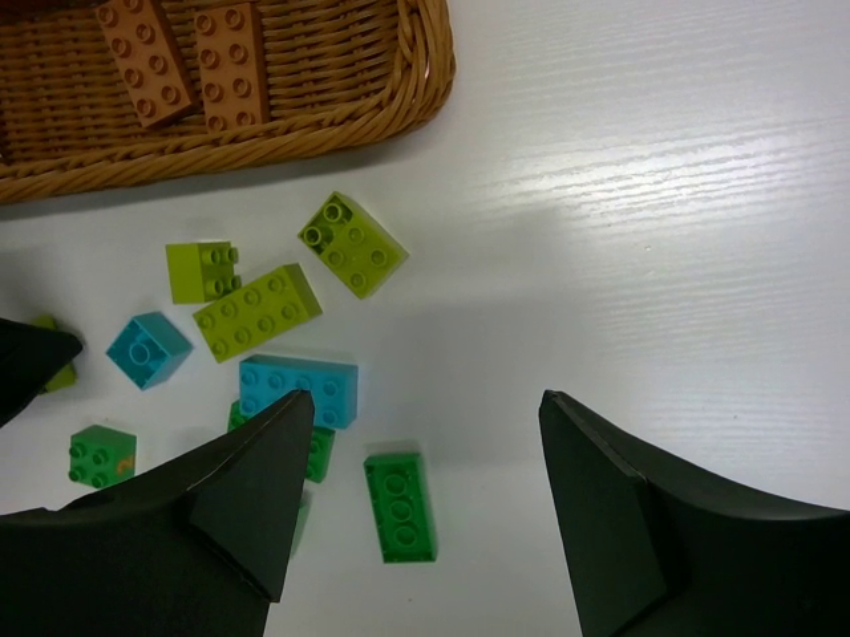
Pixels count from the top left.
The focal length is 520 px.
[request] Do we move right or left to line up with the small green brick near (101, 451)?
[reply] left
[request] How far are the fingers' ends from the orange-brown lego near (137, 29)?
[reply] 25.2 cm
[request] Looking at this photo, what's the depth of the small green brick near (101, 451)?
[reply] 31.6 cm
